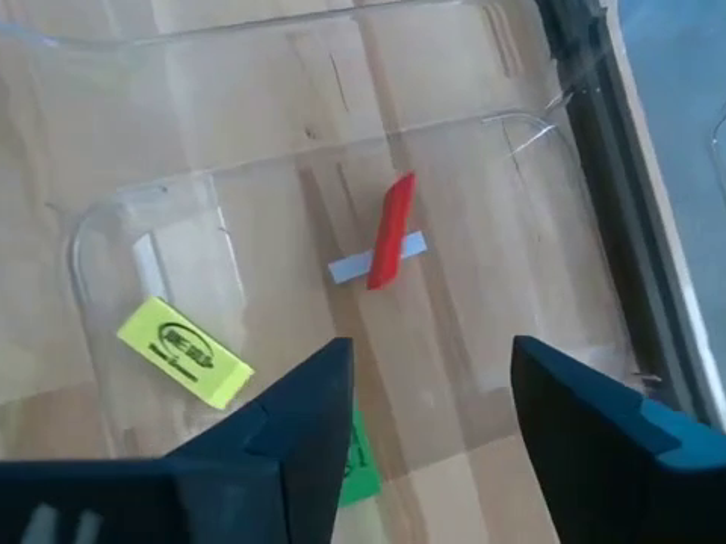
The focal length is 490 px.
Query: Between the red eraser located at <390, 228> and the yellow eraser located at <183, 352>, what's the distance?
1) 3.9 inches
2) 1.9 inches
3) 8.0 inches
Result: 1
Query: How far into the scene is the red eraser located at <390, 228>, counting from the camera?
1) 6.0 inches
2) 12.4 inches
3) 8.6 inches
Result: 3
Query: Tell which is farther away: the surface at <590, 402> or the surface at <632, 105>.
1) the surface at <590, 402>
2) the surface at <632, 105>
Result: 2
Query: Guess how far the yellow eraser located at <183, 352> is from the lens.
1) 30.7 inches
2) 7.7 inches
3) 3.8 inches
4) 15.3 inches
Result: 2
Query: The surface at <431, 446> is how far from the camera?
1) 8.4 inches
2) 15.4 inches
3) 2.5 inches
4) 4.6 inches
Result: 1
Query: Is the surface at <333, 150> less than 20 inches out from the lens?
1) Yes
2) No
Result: 1
